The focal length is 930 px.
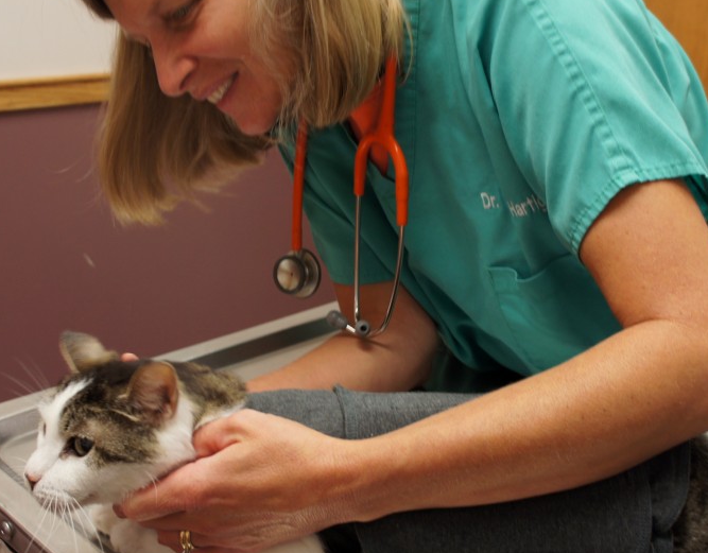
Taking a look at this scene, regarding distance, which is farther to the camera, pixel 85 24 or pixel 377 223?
pixel 85 24

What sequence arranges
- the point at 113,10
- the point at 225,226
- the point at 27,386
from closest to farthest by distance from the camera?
1. the point at 113,10
2. the point at 27,386
3. the point at 225,226

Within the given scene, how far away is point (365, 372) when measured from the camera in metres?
1.01

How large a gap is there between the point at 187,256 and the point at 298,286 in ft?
3.51

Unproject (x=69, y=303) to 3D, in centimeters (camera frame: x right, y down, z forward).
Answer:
(-58, 5, 190)

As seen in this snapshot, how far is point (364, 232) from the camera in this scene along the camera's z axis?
1.04 meters

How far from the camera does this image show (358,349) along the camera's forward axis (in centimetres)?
103

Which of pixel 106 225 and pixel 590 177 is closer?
pixel 590 177

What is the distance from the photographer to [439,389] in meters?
1.07

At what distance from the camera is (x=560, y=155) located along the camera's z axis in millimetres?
732

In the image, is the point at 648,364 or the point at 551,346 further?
the point at 551,346

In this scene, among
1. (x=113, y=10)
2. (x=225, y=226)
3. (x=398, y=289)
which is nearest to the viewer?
(x=113, y=10)

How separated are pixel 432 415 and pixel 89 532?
1.05 ft

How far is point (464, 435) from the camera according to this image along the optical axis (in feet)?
2.21

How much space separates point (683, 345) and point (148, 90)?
632 mm

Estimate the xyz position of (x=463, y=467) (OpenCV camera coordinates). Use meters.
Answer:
(0.08, 0.14, 0.67)

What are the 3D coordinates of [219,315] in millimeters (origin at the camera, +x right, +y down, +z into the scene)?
(-314, 92, 2154)

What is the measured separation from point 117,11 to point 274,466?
1.45 feet

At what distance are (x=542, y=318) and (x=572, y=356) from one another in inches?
1.9

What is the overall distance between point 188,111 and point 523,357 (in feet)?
1.51

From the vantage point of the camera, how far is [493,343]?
989 millimetres

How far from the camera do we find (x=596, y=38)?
741 millimetres

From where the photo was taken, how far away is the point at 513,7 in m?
0.78
